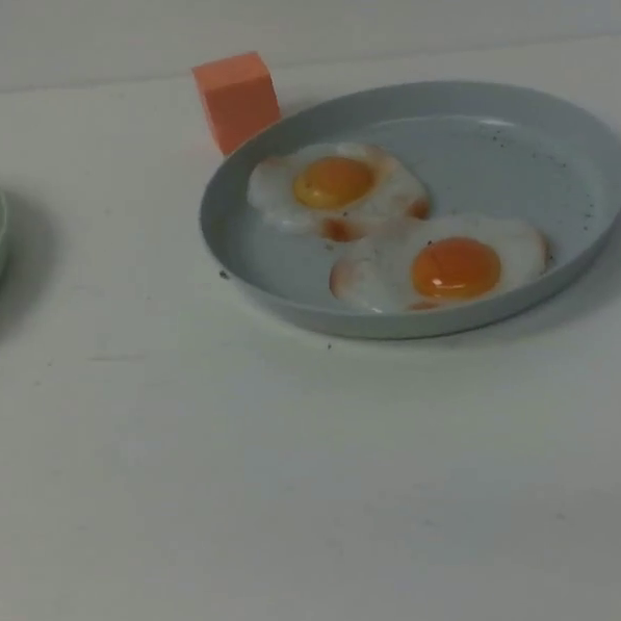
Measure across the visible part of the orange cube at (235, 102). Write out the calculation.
True span ≈ 3.6 cm
Edge pixels: (205, 112), (273, 91)
Span in pixels = √((273 - 205)² + (112 - 91)²) = 71 px
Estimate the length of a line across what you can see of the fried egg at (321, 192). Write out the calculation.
True span ≈ 8.4 cm
Edge pixels: (248, 192), (427, 192)
Span in pixels = 427 - 248 = 179 px
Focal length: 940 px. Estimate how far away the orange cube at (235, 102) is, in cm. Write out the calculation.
Depth = focal length × true span / span in pixels = 940 × 3.6 / 71 = 47.7 cm
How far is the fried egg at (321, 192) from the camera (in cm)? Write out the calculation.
Depth = focal length × true span / span in pixels = 940 × 8.4 / 179 = 44.1 cm
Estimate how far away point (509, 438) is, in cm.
32.4
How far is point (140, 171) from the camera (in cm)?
49.2
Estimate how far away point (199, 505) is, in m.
0.320
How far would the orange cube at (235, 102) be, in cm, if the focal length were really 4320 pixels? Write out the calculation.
Depth = focal length × true span / span in pixels = 4320 × 3.6 / 71 = 219.0 cm
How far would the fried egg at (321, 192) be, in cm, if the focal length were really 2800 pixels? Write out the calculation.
Depth = focal length × true span / span in pixels = 2800 × 8.4 / 179 = 131.4 cm
